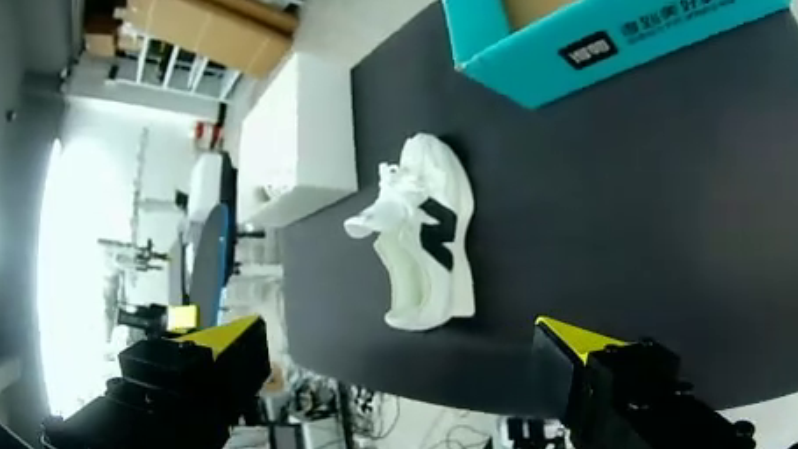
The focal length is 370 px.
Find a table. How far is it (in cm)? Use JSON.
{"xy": [400, 341], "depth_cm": 61.9}
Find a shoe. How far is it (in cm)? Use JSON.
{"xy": [418, 235], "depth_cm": 48.9}
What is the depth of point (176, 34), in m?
2.926
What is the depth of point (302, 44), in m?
3.030
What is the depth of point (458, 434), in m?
1.362
